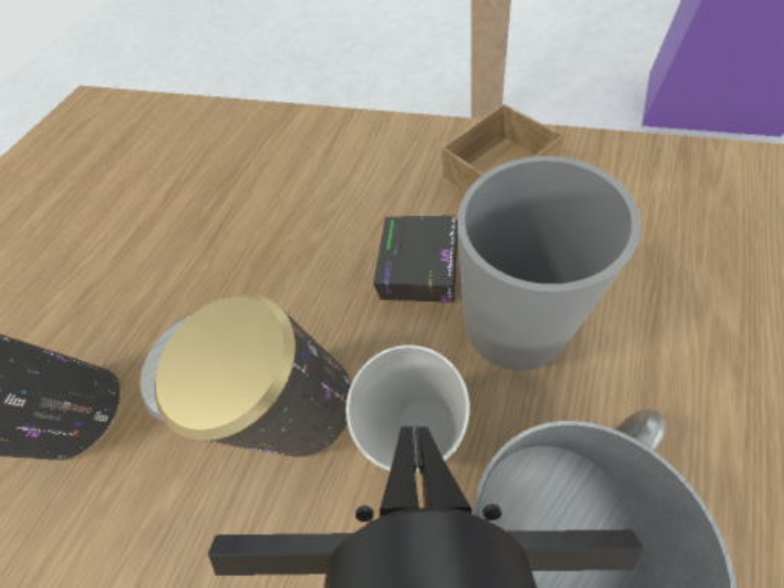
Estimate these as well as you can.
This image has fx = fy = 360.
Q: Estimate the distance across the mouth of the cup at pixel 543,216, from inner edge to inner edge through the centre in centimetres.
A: 7.0 centimetres
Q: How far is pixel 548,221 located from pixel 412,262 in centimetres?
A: 10.2 centimetres
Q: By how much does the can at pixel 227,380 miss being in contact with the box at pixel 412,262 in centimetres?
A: 6.1 centimetres
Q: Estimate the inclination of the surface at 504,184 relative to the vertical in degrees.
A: 0 deg
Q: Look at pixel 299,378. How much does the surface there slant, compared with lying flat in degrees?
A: 90 deg
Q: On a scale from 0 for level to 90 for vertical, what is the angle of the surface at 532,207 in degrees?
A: 89 deg
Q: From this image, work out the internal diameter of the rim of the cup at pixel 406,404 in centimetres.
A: 5.6 centimetres
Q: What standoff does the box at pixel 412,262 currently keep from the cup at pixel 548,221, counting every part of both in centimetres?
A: 1.0 centimetres
